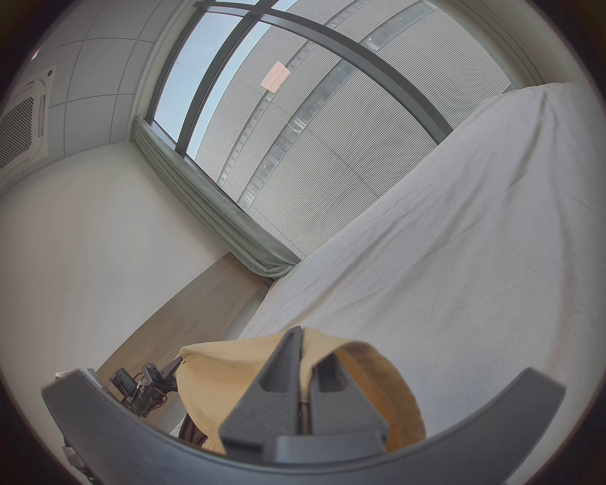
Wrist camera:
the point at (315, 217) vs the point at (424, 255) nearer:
the point at (424, 255)
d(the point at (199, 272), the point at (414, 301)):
129.3cm
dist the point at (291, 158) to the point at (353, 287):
96.2cm
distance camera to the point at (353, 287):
40.6cm
